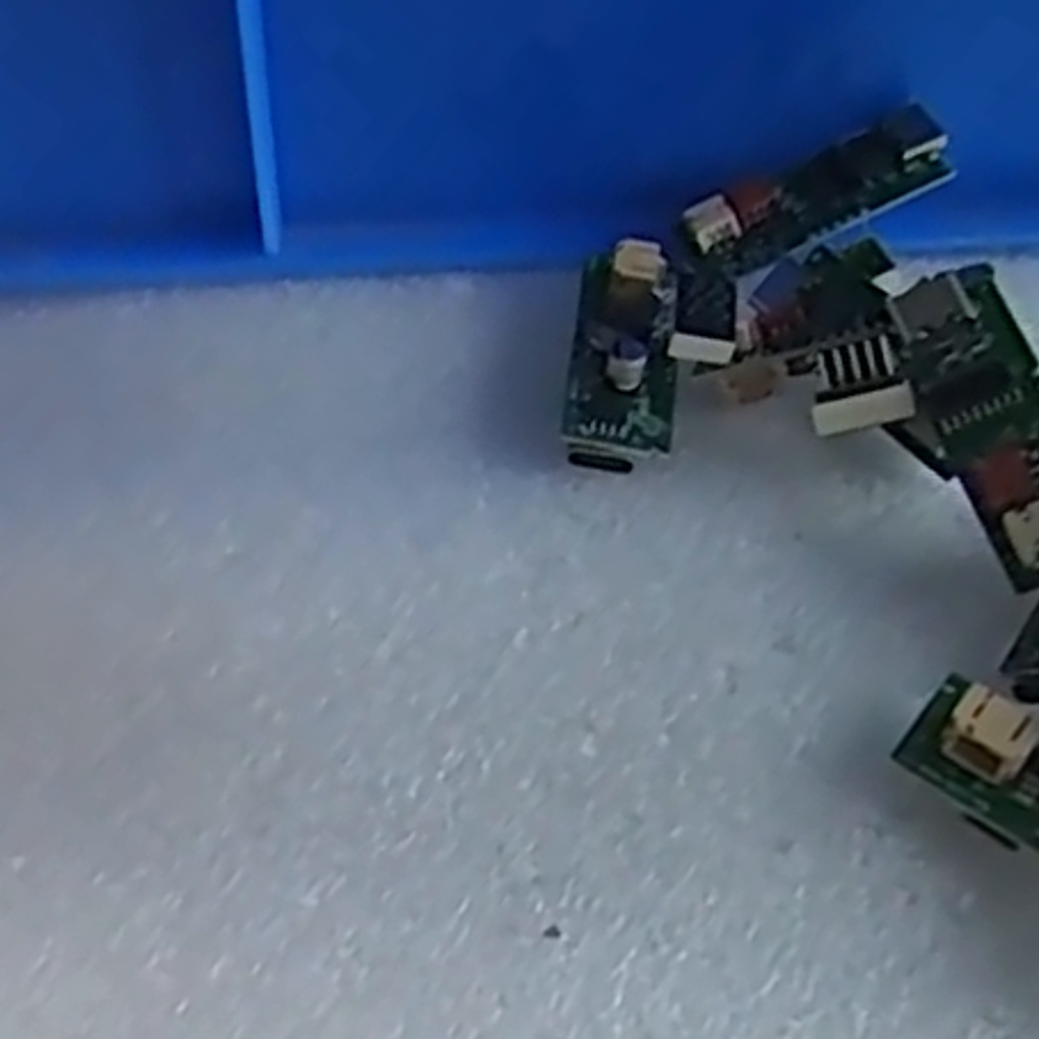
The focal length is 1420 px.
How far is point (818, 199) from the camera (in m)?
0.20
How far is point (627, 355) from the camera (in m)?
0.19
